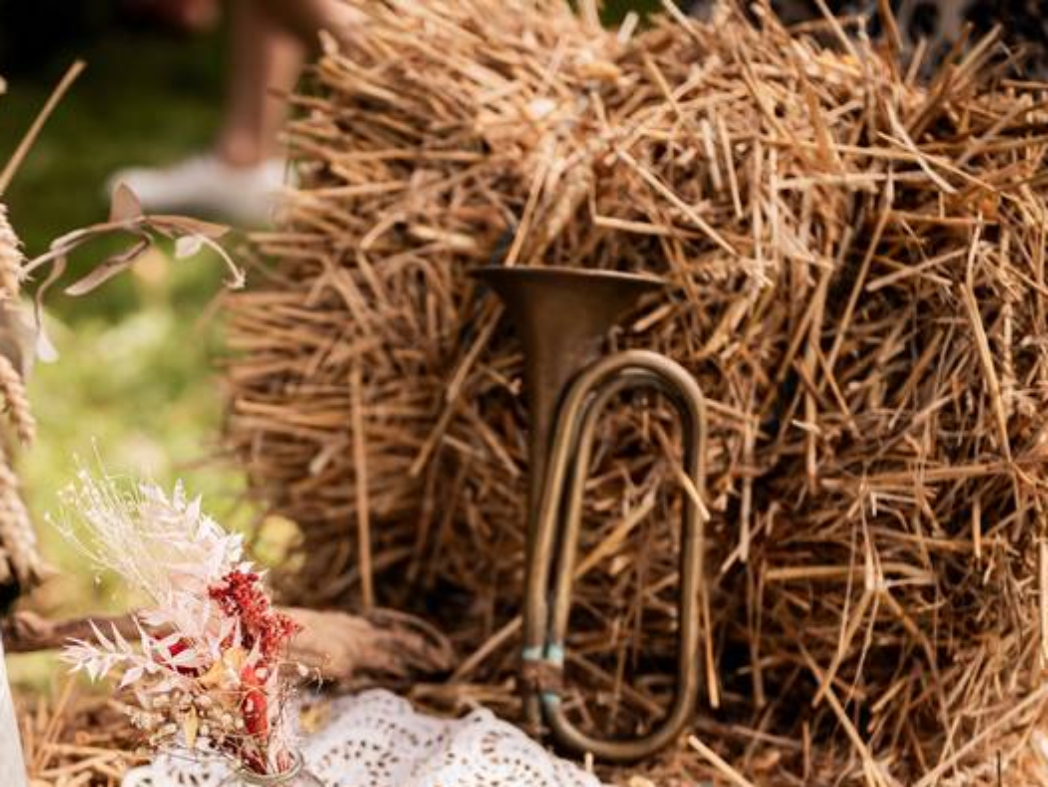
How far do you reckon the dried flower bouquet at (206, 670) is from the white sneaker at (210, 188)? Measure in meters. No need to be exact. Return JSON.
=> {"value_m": 1.6}
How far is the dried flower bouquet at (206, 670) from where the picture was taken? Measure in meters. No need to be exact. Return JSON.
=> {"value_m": 1.0}
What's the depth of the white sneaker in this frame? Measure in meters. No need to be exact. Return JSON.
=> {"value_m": 2.5}
